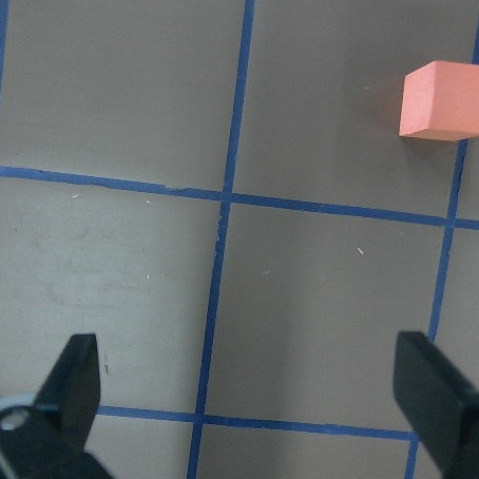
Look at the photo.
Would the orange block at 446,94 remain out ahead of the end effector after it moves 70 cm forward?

no

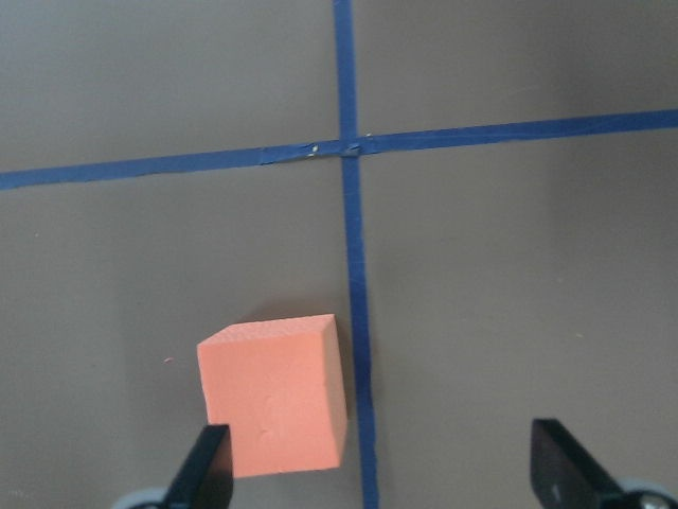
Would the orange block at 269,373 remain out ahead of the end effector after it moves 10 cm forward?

no

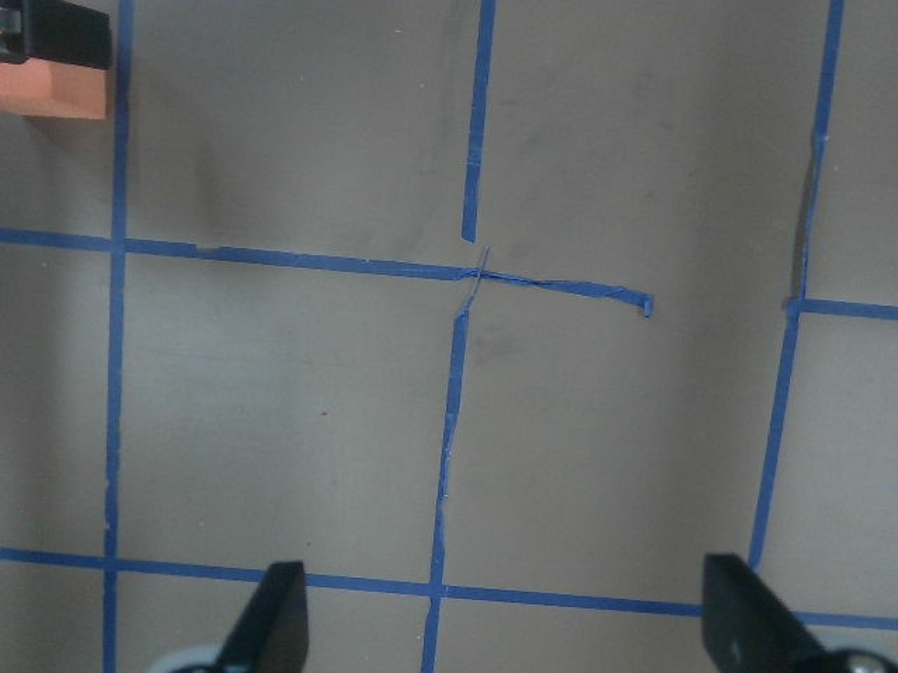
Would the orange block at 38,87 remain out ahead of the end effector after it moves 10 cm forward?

yes

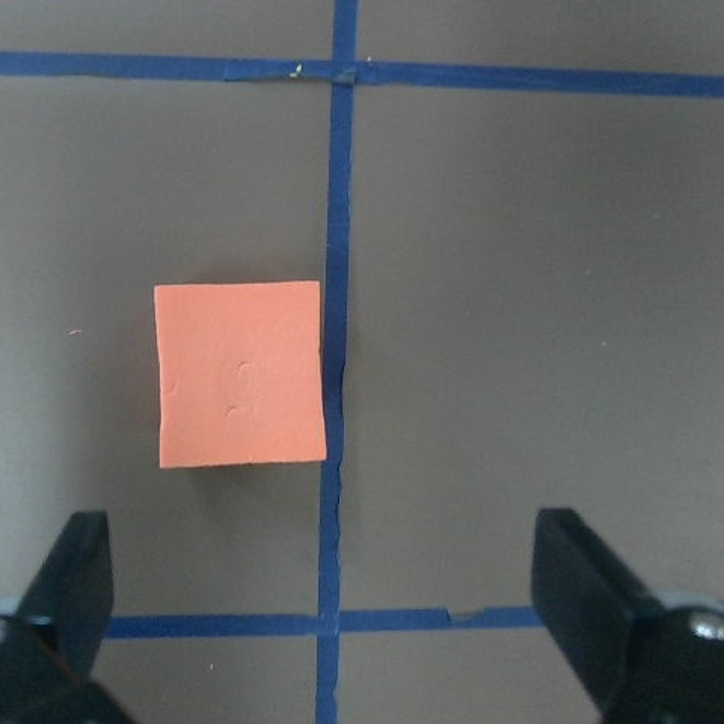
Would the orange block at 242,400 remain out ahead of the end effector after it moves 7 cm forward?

yes

